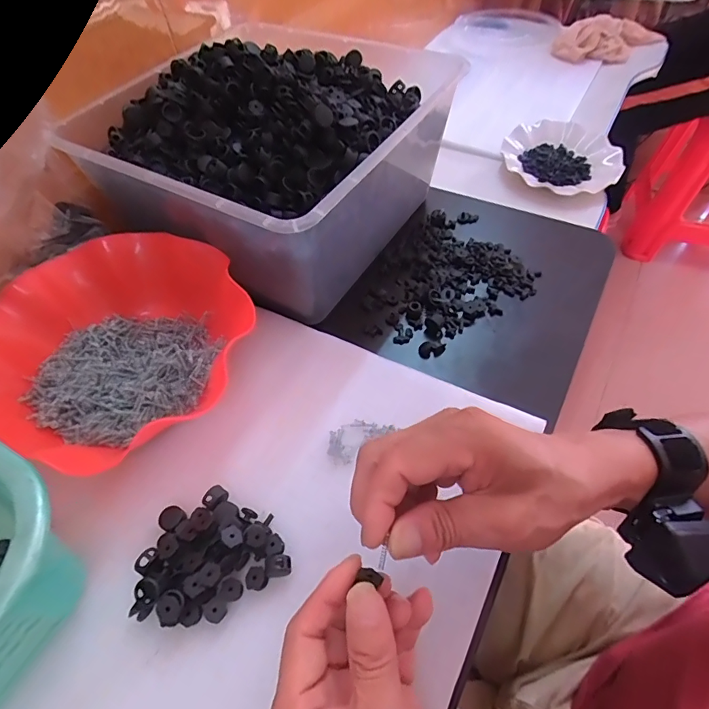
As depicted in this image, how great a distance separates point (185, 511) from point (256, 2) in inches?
56.41

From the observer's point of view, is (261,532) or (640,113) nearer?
(261,532)

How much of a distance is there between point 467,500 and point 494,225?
1.200ft

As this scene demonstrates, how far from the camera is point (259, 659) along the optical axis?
28.5 centimetres

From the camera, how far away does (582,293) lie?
443 millimetres

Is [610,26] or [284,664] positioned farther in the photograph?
[610,26]

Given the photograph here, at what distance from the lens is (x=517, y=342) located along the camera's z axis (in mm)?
413

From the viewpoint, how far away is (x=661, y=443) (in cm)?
25.5

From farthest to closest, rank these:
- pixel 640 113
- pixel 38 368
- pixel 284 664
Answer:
pixel 640 113, pixel 38 368, pixel 284 664

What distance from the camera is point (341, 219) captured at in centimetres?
35.9

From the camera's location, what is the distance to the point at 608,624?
14.42 inches

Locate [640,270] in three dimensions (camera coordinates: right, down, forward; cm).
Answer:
(102.7, -30.1, 159.1)

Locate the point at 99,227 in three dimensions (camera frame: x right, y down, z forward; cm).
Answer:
(-25.8, -12.9, 45.0)

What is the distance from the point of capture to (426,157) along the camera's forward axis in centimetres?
68.8

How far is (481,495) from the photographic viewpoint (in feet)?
0.709

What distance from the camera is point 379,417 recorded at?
1.171 ft

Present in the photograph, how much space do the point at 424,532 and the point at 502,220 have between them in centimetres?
39.9

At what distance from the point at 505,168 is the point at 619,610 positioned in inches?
23.07

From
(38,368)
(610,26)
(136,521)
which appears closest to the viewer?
(136,521)

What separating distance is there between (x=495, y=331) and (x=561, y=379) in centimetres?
7.2

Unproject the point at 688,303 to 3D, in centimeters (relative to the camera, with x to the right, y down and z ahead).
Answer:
(124.1, -18.8, 164.5)

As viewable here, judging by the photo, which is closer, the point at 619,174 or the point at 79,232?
the point at 79,232

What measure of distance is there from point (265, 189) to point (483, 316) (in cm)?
22.9
